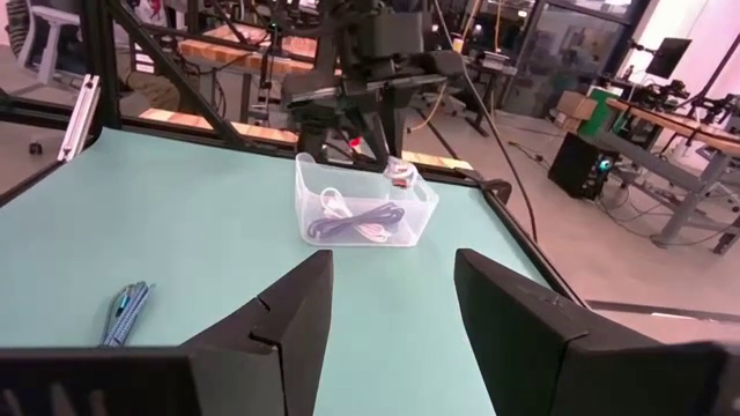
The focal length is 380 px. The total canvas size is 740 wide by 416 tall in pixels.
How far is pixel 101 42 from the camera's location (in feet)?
1.94

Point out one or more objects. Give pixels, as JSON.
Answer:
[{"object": "white cable", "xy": [333, 203]}, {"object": "dark cable", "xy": [368, 220]}]

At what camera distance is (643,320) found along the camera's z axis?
6.256 ft

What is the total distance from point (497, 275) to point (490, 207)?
2.234 feet

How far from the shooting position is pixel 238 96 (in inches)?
79.79

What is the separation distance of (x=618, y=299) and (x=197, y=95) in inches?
88.42

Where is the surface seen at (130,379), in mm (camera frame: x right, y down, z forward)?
(-21, 16, 34)

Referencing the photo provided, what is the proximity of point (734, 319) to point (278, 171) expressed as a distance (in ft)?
8.90

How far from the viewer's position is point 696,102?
3.21m

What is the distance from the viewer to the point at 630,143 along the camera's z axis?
123.64 inches

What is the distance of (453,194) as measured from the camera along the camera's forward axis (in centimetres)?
75.1

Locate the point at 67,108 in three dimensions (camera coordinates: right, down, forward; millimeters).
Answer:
(-540, -177, 675)

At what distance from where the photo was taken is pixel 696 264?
2583mm

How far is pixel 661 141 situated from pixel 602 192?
73.0cm

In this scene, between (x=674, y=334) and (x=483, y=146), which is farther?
(x=483, y=146)

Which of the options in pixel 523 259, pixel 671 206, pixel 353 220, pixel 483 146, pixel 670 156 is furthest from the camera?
pixel 483 146

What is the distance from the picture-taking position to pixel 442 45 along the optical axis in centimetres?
37.3

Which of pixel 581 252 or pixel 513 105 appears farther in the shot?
pixel 513 105
